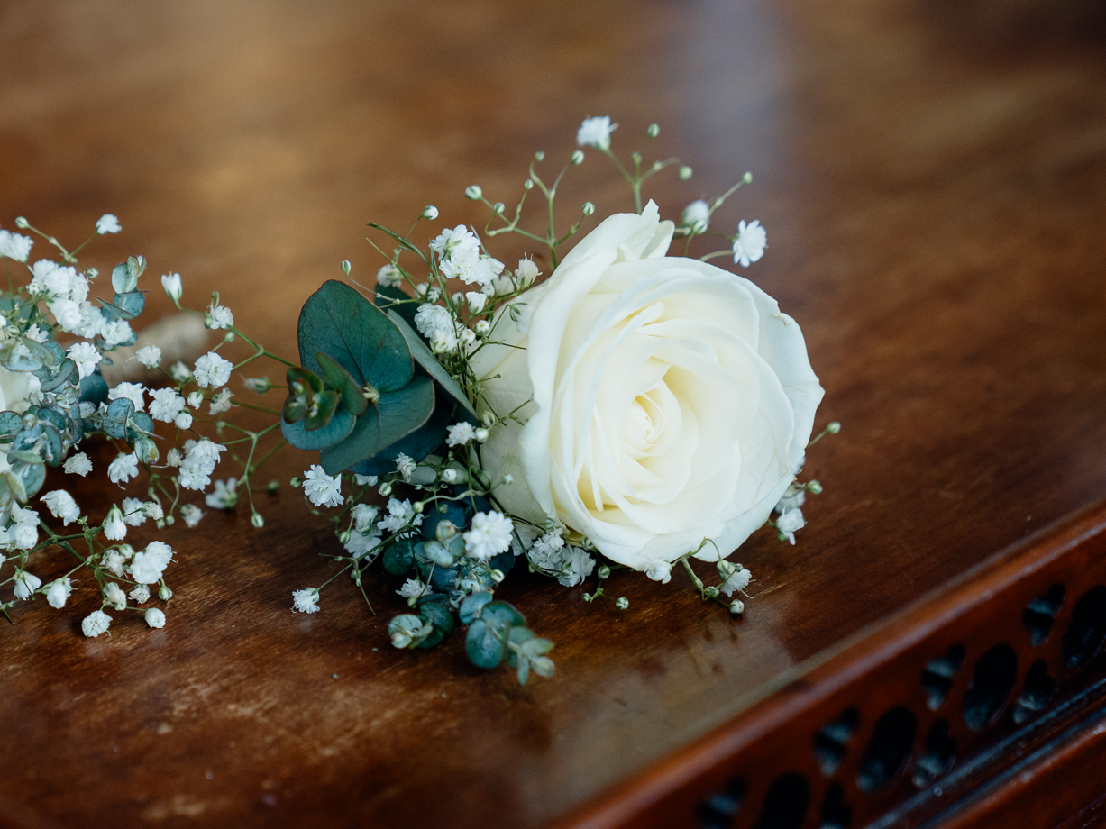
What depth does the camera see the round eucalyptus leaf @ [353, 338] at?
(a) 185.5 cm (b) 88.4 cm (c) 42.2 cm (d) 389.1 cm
c

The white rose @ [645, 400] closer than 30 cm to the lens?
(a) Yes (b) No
b

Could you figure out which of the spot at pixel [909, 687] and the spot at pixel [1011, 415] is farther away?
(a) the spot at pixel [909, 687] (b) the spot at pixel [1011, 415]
b

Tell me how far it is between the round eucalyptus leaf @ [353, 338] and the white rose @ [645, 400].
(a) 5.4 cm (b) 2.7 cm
a

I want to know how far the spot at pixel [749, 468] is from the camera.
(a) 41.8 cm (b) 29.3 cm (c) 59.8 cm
a

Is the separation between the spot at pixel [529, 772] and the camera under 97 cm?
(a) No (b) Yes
b

